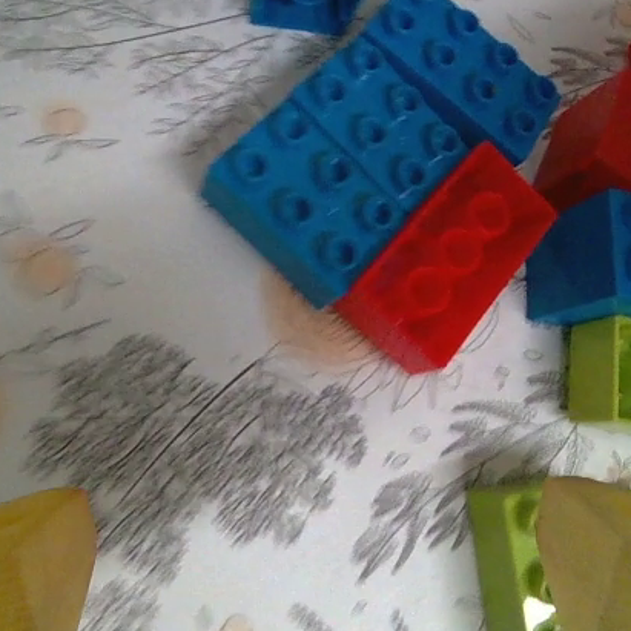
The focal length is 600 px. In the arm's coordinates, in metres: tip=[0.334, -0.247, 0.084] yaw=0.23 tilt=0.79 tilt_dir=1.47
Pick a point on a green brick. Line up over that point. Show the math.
Green brick: pixel (507, 571)
Spot straight below the gripper: (235, 496)
Error right in the image ≈ 0.069 m
Error up in the image ≈ -0.019 m
Image right, in the arm's axes = (cos(yaw), sin(yaw)) = (cos(0.23), sin(0.23)) = (0.974, 0.228)
Image up, in the arm's axes = (-sin(yaw), cos(yaw)) = (-0.228, 0.974)
Move = error right · image right + error up · image up = 0.069 · (0.974, 0.228) + (-0.019) · (-0.228, 0.974) = (0.072, -0.003) m
New position = tip + move = (0.334, -0.247) + (0.072, -0.003) = (0.406, -0.250) m
Length of the move = √(0.072² + (-0.003)²) = 0.072 m
Lined up already (within 0.02 m)? 0.072 ≥ 0.02, so no
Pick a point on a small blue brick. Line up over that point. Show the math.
Small blue brick: pixel (621, 254)
Spot straight below the gripper: (235, 496)
Error right in the image ≈ 0.097 m
Error up in the image ≈ 0.063 m
Image right, in the arm's axes = (cos(yaw), sin(yaw)) = (cos(0.23), sin(0.23)) = (0.974, 0.228)
Image up, in the arm's axes = (-sin(yaw), cos(yaw)) = (-0.228, 0.974)
Move = error right · image right + error up · image up = 0.097 · (0.974, 0.228) + 0.063 · (-0.228, 0.974) = (0.080, 0.083) m
New position = tip + move = (0.334, -0.247) + (0.080, 0.083) = (0.414, -0.164) m
Length of the move = √(0.080² + 0.083²) = 0.115 m
Lined up already (within 0.02 m)? 0.115 ≥ 0.02, so no
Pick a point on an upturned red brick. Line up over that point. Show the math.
Upturned red brick: pixel (445, 254)
Spot straight below the gripper: (235, 496)
Error right in the image ≈ 0.052 m
Error up in the image ≈ 0.064 m
Image right, in the arm's axes = (cos(yaw), sin(yaw)) = (cos(0.23), sin(0.23)) = (0.974, 0.228)
Image up, in the arm's axes = (-sin(yaw), cos(yaw)) = (-0.228, 0.974)
Move = error right · image right + error up · image up = 0.052 · (0.974, 0.228) + 0.064 · (-0.228, 0.974) = (0.036, 0.074) m
New position = tip + move = (0.334, -0.247) + (0.036, 0.074) = (0.370, -0.173) m
Length of the move = √(0.036² + 0.074²) = 0.082 m
Lined up already (within 0.02 m)? 0.082 ≥ 0.02, so no
